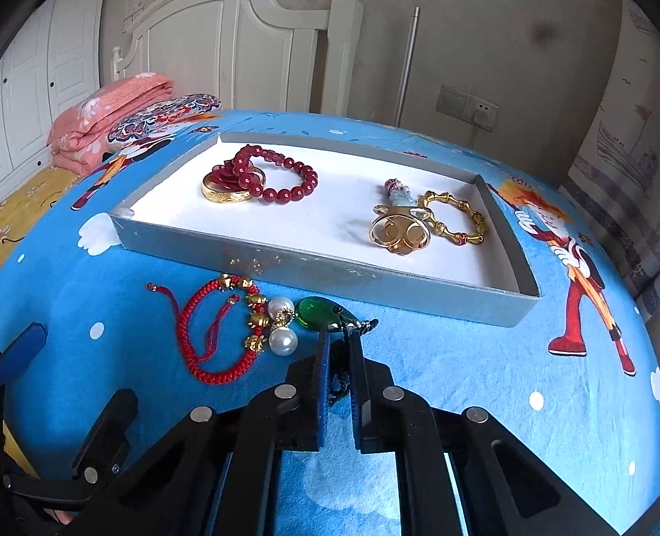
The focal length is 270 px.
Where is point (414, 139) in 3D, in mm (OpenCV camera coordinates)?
(136, -212, 389)

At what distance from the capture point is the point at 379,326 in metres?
0.14

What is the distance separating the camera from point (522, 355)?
13.1 cm

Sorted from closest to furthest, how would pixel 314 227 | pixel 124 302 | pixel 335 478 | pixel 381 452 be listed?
pixel 381 452 → pixel 335 478 → pixel 124 302 → pixel 314 227

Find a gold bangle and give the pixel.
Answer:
[226,196]

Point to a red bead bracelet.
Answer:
[289,179]

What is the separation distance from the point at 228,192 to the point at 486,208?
0.755 ft

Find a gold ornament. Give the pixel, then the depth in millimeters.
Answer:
(399,236), 179 millimeters

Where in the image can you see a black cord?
[338, 380]

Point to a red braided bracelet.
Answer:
(206, 332)

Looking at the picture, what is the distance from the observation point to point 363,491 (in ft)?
0.27

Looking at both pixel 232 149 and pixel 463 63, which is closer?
pixel 232 149

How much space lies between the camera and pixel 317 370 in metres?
0.09

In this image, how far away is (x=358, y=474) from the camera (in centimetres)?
8.7

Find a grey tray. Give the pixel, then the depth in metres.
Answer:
(293, 271), 0.142 metres

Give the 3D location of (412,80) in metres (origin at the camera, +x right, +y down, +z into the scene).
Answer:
(0.228, -0.535, 0.602)

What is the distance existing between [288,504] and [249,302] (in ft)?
0.34

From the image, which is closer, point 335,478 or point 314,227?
point 335,478

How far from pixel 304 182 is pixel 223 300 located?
0.12m

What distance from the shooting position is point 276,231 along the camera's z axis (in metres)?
0.19

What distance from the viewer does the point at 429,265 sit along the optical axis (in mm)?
176

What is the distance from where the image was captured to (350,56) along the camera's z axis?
0.59 m

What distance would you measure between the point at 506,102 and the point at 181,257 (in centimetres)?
82.2
